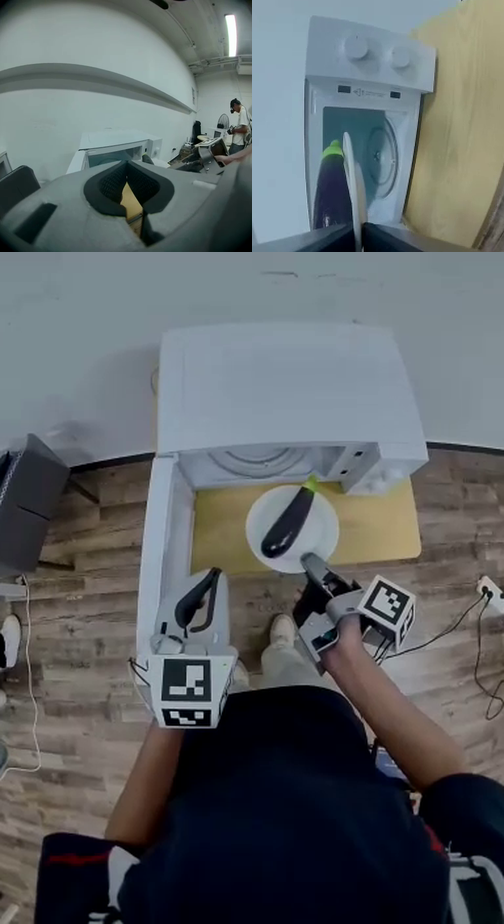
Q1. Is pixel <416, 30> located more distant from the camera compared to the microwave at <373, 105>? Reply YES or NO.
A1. YES.

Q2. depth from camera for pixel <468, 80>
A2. Around 25.7 centimetres.

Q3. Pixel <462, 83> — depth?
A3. Looks like 26.9 centimetres.

